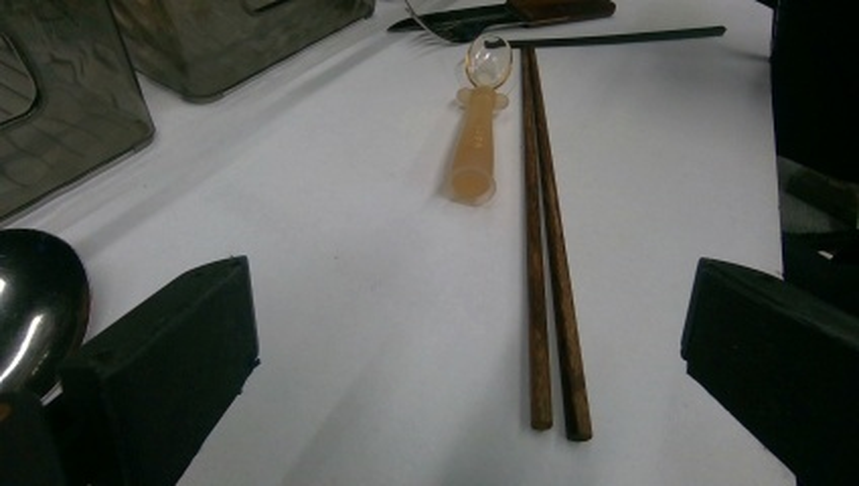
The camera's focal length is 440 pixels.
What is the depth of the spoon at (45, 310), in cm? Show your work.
True span ≈ 4.4 cm
Edges: (45, 233), (45, 393)
Apparent span = 393 - 233 = 160 px
Distance = focal length * true span / apparent span = 440 * 4.4 / 160 = 12.1 cm
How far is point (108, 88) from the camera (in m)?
0.16
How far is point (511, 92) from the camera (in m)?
0.26
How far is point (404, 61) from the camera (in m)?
0.26
